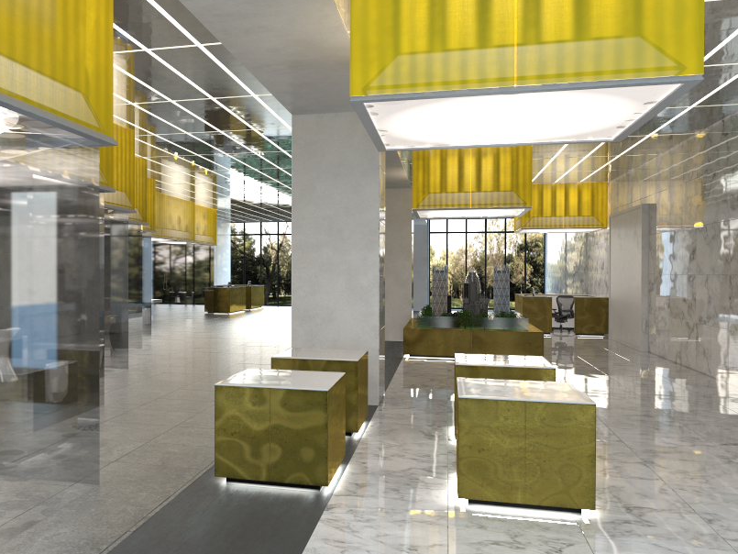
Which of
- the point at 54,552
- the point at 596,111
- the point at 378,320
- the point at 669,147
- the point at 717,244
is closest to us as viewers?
the point at 54,552

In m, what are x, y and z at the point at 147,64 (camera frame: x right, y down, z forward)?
(-3.66, -3.57, 12.68)

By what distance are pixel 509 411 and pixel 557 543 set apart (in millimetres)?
1368

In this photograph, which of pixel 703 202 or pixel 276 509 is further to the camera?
pixel 703 202

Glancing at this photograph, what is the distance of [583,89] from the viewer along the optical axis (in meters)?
7.85

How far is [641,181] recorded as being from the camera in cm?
2755

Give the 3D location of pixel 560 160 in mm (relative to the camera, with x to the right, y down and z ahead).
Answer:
(5721, -3599, 25995)

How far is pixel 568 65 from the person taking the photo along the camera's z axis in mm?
7761

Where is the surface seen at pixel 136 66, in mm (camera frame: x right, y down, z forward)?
(-3875, -3572, 12751)

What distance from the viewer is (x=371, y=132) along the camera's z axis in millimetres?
9765

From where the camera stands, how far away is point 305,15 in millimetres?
9012

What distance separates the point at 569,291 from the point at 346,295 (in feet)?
97.9

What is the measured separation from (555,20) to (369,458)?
5.69m

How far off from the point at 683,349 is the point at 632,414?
8.80m

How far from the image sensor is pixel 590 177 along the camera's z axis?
30.9 m

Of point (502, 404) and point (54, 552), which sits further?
point (502, 404)

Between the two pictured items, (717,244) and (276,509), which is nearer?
(276,509)

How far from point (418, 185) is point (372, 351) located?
8.78 meters

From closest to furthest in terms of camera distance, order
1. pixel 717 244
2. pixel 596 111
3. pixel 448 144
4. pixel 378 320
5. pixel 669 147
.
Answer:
pixel 596 111, pixel 448 144, pixel 378 320, pixel 717 244, pixel 669 147

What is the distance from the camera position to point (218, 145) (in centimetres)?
2121

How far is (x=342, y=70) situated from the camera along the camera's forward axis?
38.0 feet

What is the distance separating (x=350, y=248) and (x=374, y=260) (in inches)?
19.0

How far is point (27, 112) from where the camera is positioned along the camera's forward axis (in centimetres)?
656
